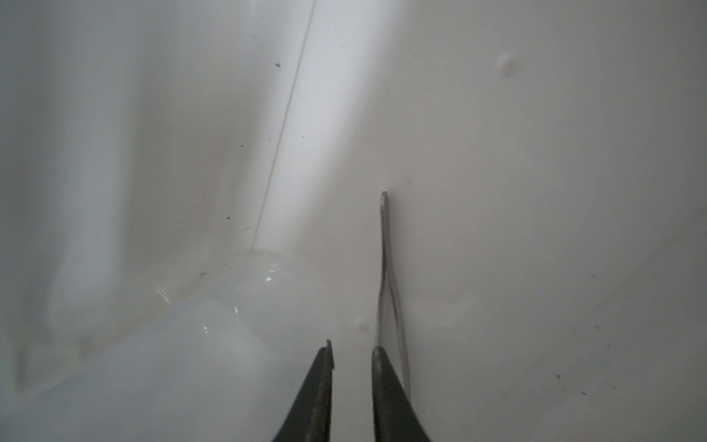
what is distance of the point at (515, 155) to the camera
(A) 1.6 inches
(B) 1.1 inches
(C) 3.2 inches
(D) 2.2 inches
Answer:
(C) 3.2 inches
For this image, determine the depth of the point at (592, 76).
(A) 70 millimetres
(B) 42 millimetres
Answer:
(A) 70 millimetres
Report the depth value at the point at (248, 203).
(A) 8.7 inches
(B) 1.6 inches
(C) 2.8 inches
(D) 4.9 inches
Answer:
(D) 4.9 inches
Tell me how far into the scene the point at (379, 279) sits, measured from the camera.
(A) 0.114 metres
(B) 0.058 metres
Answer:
(A) 0.114 metres
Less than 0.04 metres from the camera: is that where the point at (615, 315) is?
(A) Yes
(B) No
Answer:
(B) No
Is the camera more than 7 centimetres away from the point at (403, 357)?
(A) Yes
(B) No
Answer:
(A) Yes
